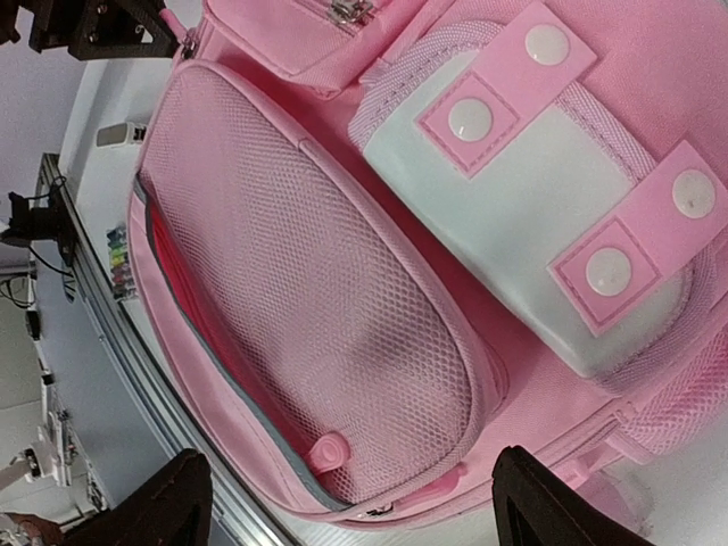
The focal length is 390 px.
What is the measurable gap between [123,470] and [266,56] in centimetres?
73.0

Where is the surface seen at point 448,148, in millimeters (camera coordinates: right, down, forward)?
(28, -37, 110)

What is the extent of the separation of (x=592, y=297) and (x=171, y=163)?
200 mm

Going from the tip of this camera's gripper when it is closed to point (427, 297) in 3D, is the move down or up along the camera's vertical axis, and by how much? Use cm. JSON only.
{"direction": "up", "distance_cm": 4.4}

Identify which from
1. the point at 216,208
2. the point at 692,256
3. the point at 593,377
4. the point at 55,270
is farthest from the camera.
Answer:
the point at 55,270

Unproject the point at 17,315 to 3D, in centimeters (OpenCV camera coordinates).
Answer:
(-156.6, 19.3, 133.9)

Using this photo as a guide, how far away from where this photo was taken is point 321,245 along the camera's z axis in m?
0.137

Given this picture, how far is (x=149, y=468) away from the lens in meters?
0.498

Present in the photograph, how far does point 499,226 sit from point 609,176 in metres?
0.035

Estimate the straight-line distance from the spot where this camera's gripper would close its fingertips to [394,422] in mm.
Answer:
33

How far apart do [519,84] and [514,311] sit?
0.217 feet

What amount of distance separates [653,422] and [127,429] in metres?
0.658

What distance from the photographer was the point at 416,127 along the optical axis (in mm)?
113

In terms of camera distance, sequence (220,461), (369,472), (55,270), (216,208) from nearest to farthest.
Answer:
(369,472), (216,208), (220,461), (55,270)

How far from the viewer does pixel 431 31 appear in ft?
0.353

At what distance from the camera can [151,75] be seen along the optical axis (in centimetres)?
42.8

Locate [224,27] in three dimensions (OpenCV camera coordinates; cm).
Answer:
(-6.1, -11.4, 15.0)

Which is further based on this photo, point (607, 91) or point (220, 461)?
point (220, 461)

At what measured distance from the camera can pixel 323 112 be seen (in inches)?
5.68

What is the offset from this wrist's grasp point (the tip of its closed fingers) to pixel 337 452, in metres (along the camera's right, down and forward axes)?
(-0.009, 0.017, 0.045)

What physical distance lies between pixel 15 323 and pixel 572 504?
2085 mm

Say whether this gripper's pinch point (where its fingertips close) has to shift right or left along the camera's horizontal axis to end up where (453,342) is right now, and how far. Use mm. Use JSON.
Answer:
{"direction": "right", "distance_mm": 26}

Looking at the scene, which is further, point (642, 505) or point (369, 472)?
point (642, 505)

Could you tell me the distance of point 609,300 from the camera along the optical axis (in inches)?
3.57

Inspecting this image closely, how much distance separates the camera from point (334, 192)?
13.0 cm

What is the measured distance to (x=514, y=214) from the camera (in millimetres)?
105
